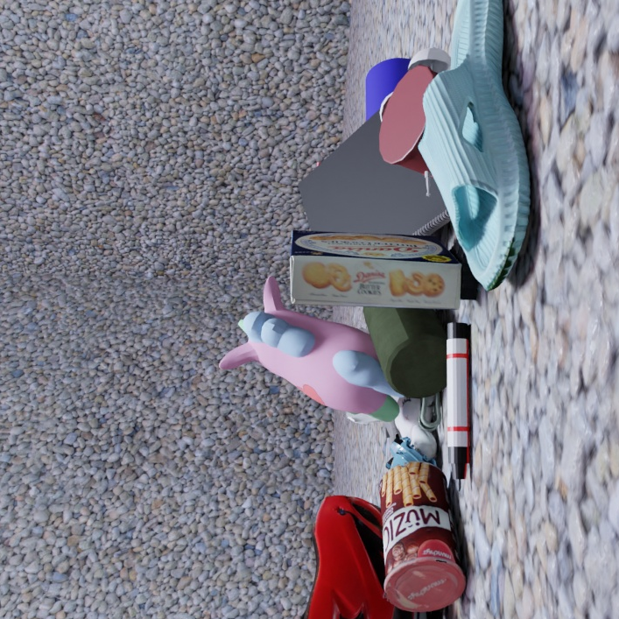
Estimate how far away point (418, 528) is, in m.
0.708
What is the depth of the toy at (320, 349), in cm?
88.7
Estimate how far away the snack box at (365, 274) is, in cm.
72.7
